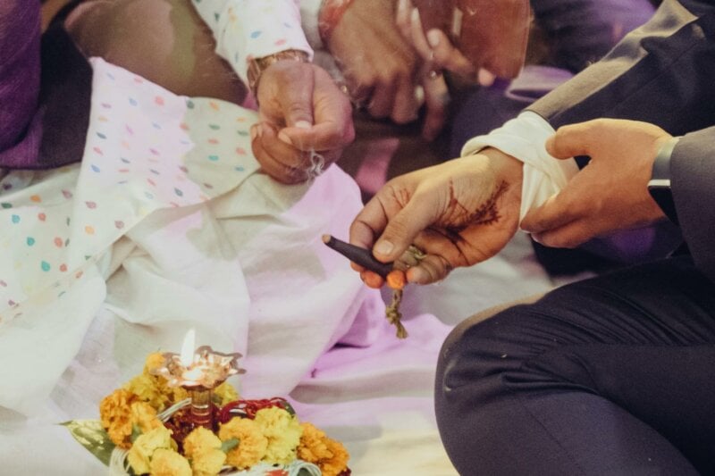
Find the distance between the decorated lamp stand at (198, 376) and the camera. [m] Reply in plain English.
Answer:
The scene depth at the decorated lamp stand at (198, 376) is 1.23 metres.
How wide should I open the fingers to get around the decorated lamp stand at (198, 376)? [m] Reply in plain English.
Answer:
The decorated lamp stand at (198, 376) measures 0.09 metres across.
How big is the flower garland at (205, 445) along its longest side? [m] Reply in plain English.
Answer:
The length of the flower garland at (205, 445) is about 0.23 metres.
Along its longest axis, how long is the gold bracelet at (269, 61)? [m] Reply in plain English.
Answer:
The span of the gold bracelet at (269, 61) along its longest direction is 0.07 metres.
